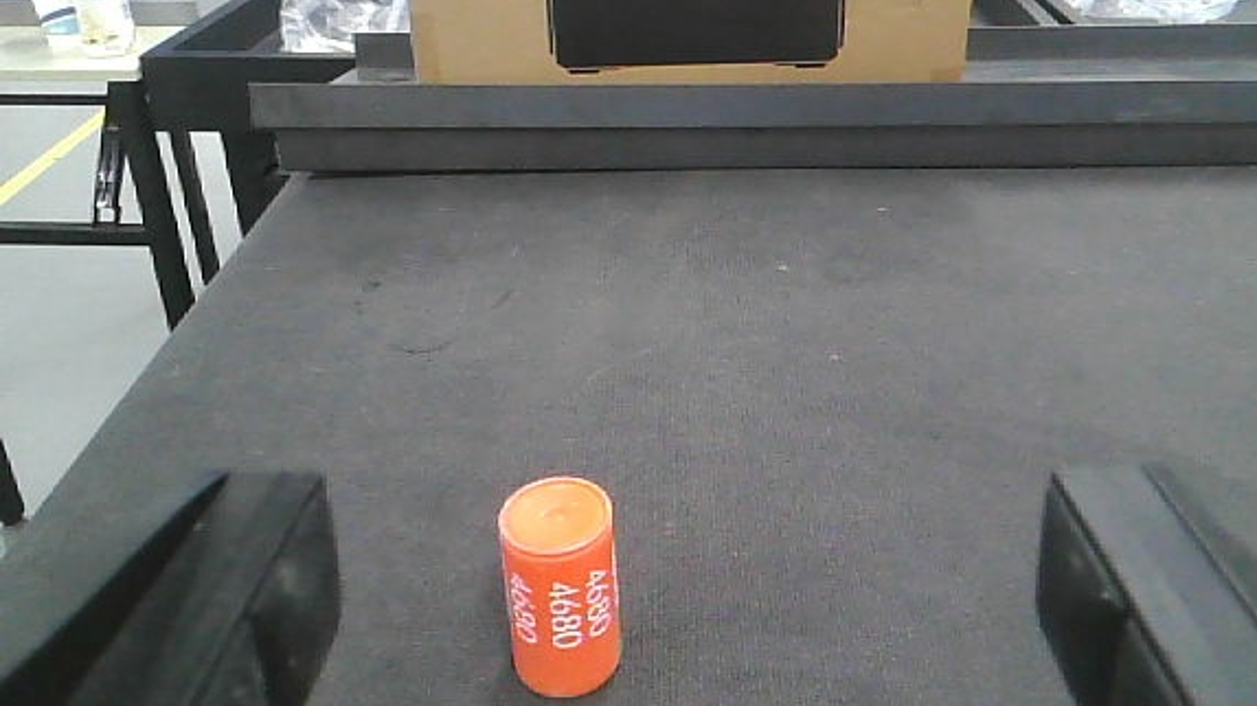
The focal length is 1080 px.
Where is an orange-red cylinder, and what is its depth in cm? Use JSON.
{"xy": [558, 520], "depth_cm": 42.1}
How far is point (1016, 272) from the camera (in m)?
0.750
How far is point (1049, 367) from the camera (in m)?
0.647
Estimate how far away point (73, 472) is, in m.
0.575
